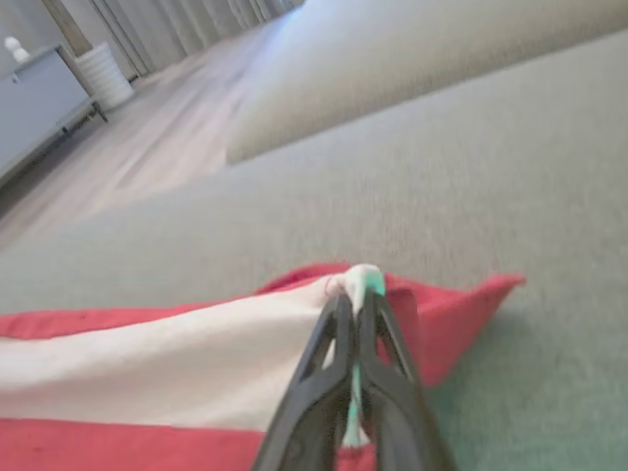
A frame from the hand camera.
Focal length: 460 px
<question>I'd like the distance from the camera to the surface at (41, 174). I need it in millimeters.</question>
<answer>About 2664 millimeters from the camera.</answer>
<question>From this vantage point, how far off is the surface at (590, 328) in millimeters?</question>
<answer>Its depth is about 144 millimeters.</answer>
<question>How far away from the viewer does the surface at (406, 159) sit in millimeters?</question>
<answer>Depth: 279 millimeters.</answer>
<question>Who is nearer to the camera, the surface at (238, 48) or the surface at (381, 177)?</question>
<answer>The nearer one is the surface at (381, 177).</answer>
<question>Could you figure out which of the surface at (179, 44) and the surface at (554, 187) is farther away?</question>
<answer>The surface at (179, 44) is the farther one.</answer>
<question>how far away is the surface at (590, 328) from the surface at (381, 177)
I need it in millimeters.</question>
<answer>It comes to 154 millimeters.</answer>
